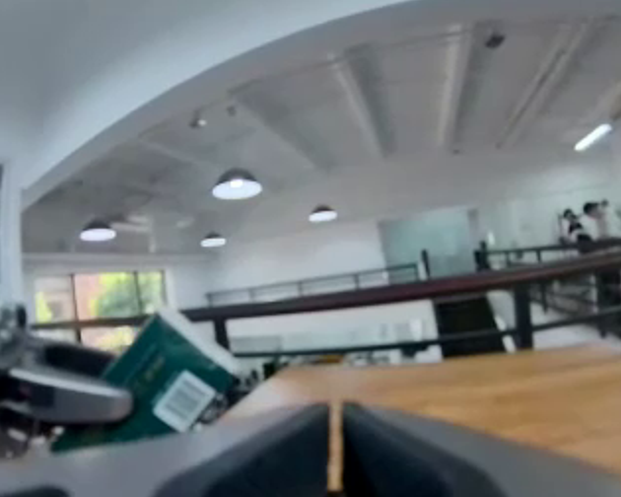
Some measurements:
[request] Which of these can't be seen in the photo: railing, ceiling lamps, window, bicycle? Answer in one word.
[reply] Bicycle
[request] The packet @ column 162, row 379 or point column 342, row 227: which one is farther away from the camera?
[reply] point column 342, row 227
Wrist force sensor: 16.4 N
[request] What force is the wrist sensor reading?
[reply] 16.4 N
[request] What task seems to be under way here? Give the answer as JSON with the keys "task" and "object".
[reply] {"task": "holding or moving an object beside a wooden surface", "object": "green and white item with a barcode"}
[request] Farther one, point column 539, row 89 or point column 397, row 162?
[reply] point column 397, row 162
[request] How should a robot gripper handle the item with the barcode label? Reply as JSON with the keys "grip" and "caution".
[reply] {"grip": "close firmly but gently on opposite sides", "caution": "avoid squeezing hard enough to crush or dent it"}
